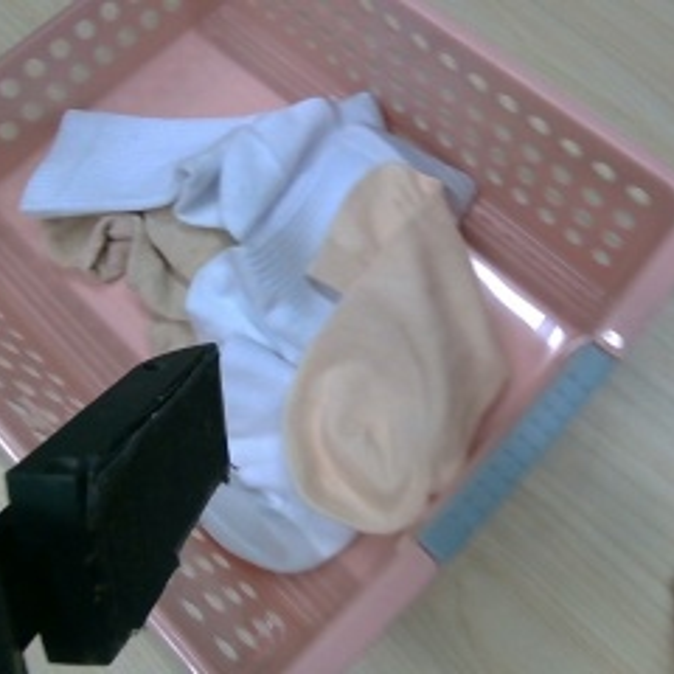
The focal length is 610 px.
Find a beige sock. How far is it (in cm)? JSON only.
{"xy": [402, 372], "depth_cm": 23.8}
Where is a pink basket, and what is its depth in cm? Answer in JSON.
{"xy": [585, 231], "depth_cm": 25.4}
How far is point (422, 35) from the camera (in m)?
0.237
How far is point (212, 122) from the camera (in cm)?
30.9
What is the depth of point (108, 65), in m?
0.309
